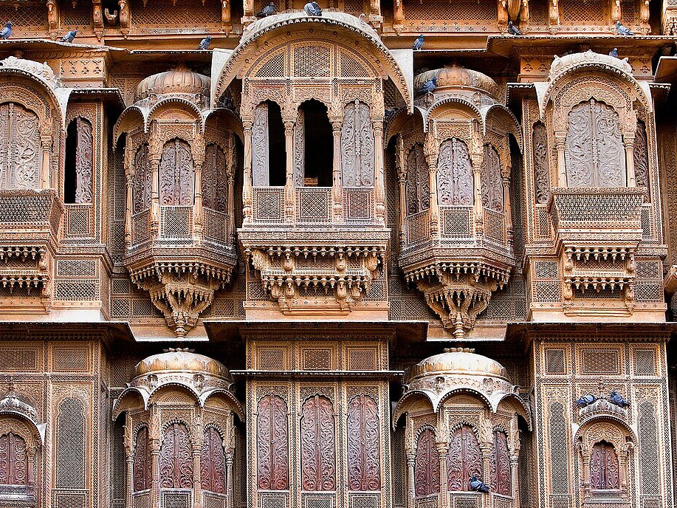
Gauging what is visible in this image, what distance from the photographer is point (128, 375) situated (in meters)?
24.2

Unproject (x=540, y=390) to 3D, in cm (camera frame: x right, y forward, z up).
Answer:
(242, 2346, -163)

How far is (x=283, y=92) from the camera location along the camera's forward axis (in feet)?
79.6

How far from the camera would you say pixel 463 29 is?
25.3 m

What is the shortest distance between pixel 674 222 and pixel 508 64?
9.67 feet

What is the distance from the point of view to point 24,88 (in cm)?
2430

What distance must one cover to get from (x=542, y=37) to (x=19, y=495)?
8.55 m

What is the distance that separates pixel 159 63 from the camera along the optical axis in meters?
25.3

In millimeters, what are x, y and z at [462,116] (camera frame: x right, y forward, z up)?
(1559, 24669, 1731)

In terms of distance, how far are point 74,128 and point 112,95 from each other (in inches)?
25.5

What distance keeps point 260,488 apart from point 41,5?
6995mm

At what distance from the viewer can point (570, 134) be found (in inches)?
952

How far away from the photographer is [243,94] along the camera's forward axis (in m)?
24.3

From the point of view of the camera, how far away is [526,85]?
80.5 ft

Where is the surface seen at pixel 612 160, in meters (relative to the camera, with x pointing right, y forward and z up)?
(3.35, 24.03, 1.14)

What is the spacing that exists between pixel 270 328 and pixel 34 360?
286 cm

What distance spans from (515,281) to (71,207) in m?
5.60

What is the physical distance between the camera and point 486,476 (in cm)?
2302
